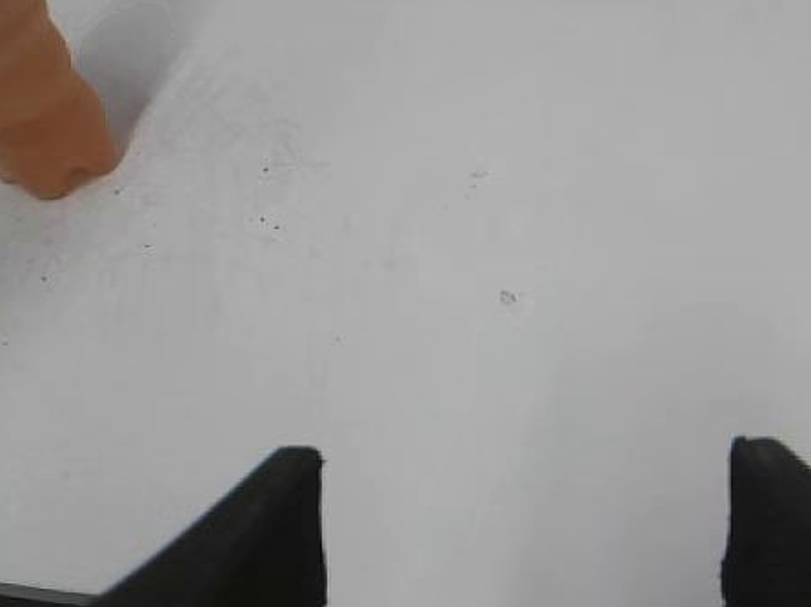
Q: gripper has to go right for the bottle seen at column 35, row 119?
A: no
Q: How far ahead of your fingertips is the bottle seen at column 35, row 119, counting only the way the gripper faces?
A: roughly 33 centimetres
